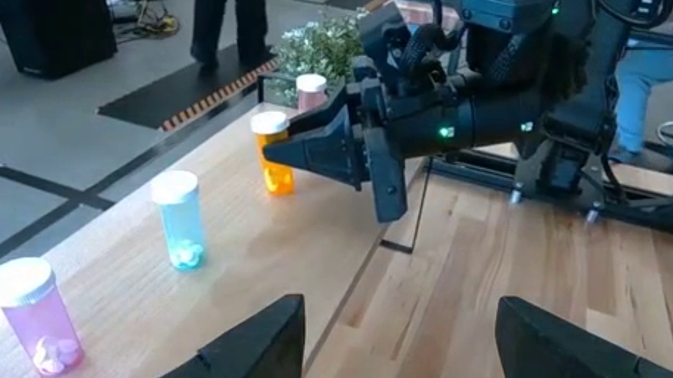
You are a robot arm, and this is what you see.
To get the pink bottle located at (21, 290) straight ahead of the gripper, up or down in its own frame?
down
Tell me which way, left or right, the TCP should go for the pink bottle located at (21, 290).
left
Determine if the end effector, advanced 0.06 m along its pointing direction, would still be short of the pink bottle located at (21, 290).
yes
